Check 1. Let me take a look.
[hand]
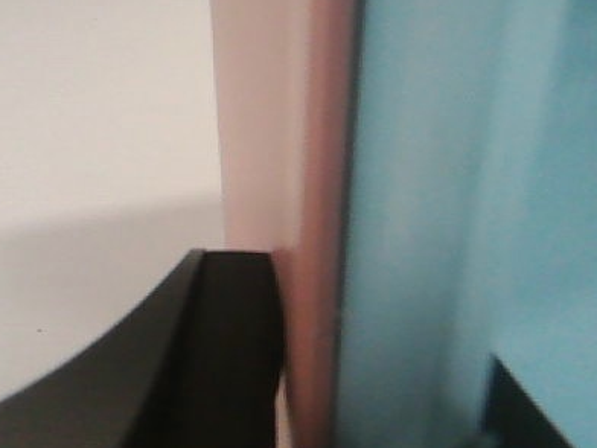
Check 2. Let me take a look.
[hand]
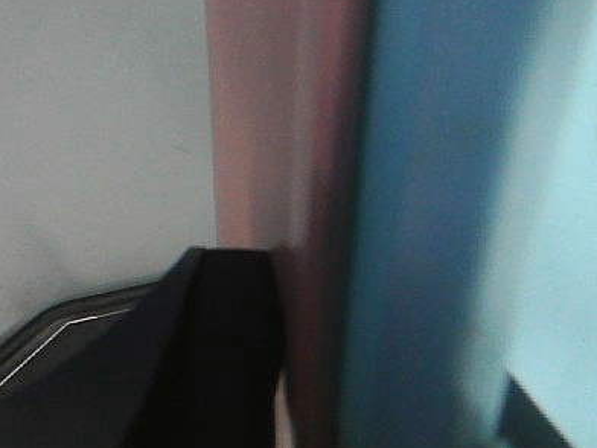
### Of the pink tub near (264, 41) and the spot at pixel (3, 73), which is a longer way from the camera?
It would be the spot at pixel (3, 73).

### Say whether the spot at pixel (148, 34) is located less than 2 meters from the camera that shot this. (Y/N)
Y

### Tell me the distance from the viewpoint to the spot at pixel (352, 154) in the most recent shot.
About 0.076 meters.

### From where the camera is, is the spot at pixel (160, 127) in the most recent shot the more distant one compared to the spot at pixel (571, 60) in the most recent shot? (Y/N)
Y

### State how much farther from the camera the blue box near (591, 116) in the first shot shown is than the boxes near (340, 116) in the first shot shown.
By about 0.102 meters.

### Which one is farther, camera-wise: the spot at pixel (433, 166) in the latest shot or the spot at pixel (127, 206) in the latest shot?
The spot at pixel (127, 206) in the latest shot is further.

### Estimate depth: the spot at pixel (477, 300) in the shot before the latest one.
I'd estimate 0.066 meters.

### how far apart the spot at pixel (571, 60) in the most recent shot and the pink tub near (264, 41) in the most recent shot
It's about 0.080 meters.

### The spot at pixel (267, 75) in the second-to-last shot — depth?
That's 0.118 meters.

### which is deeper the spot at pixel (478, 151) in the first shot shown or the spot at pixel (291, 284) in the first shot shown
The spot at pixel (291, 284) in the first shot shown, by depth.

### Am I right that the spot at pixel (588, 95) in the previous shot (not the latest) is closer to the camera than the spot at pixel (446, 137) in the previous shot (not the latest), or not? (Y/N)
N

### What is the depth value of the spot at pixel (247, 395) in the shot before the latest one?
Looks like 0.084 meters.

